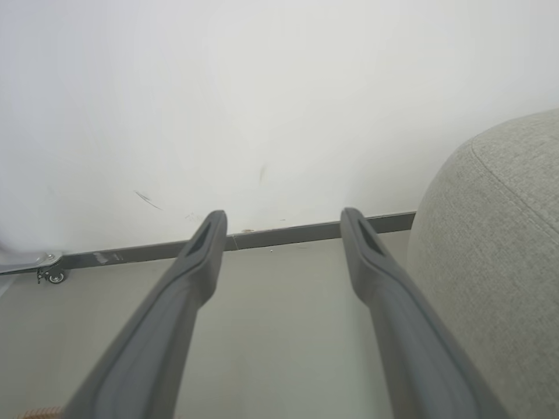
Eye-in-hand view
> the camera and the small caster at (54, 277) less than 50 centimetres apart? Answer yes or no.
no
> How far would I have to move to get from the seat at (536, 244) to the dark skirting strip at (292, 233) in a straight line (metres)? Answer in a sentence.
As the crow flies, the seat at (536, 244) to the dark skirting strip at (292, 233) is 0.530 metres.
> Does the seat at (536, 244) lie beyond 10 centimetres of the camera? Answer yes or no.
yes
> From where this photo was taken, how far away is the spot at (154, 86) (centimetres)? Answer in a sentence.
Along the camera's viewing axis, the spot at (154, 86) is 51.4 centimetres out.
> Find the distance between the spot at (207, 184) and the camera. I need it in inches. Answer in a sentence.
The spot at (207, 184) appears at a camera distance of 24.5 inches.
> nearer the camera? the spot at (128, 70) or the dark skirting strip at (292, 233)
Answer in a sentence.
Looking at the spot at (128, 70) and the dark skirting strip at (292, 233), what sits nearer the lens is the spot at (128, 70).
